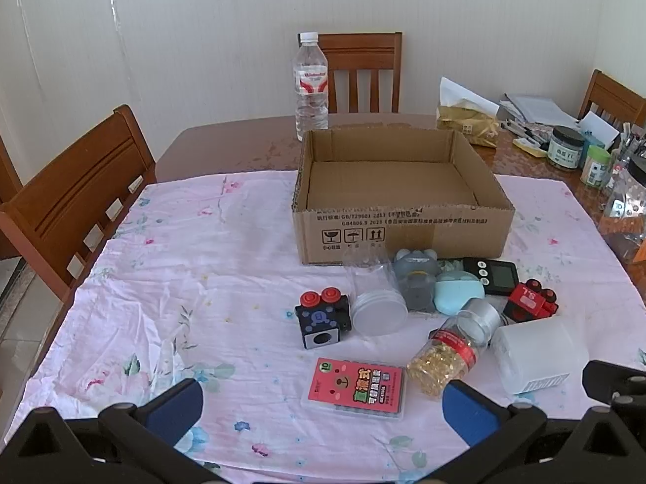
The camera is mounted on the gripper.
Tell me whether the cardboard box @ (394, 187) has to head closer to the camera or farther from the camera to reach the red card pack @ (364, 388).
closer
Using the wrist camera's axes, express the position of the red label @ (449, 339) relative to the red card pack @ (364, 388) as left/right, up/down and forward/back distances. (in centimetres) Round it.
right: 7; up: 4; back: 2
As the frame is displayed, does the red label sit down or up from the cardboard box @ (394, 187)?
down
